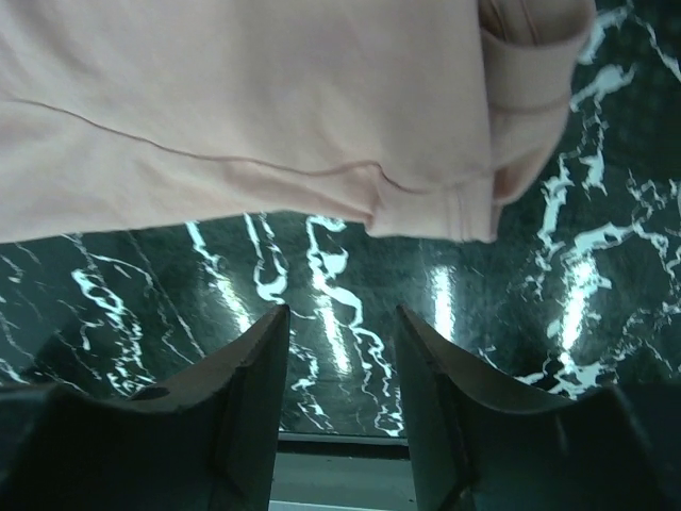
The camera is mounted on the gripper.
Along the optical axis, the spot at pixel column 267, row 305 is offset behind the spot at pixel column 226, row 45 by 0.119 metres.
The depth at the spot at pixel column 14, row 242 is 0.265 metres.
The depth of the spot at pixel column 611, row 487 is 0.035 metres.
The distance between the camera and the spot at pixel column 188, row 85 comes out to 0.163 metres.
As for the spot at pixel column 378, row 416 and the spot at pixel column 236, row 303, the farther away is the spot at pixel column 378, row 416.
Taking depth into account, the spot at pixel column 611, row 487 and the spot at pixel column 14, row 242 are 0.331 metres apart.
